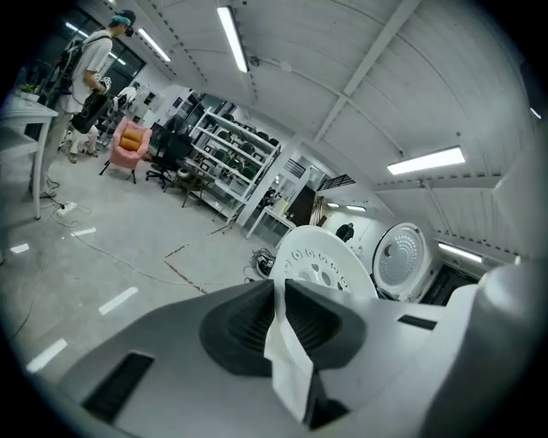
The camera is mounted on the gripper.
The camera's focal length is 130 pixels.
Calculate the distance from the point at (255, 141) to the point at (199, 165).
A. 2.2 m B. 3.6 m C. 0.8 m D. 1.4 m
D

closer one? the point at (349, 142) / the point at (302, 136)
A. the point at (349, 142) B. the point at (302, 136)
A

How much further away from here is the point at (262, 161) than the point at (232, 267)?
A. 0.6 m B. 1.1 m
B

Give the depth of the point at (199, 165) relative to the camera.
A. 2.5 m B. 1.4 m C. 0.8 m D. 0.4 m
A

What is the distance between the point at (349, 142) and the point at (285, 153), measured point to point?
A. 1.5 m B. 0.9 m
A

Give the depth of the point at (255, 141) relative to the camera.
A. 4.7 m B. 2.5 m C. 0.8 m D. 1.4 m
B

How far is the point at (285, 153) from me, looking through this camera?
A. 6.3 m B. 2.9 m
B

